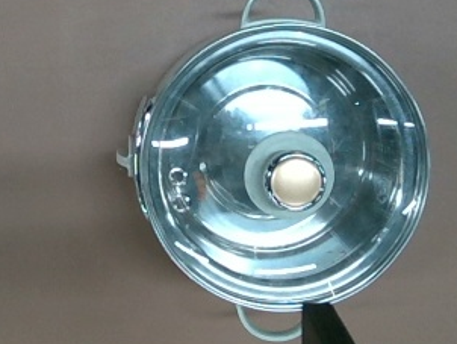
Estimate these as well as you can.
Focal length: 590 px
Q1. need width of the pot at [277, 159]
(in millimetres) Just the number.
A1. 243

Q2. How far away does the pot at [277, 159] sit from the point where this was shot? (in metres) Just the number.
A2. 0.440

